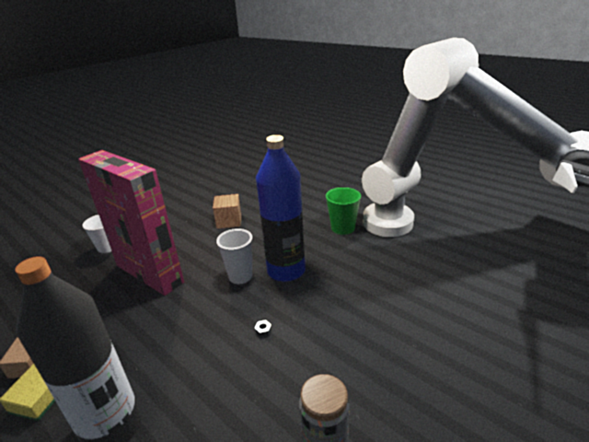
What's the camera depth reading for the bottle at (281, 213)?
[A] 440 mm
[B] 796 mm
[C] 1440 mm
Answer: B
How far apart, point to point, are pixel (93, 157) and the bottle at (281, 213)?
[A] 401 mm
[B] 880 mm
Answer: A
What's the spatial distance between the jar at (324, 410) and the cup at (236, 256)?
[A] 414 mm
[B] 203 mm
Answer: A
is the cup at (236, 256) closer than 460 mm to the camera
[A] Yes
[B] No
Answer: B
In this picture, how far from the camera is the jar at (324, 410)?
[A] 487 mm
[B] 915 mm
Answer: A
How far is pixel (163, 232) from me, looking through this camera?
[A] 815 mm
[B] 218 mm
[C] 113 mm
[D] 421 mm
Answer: A
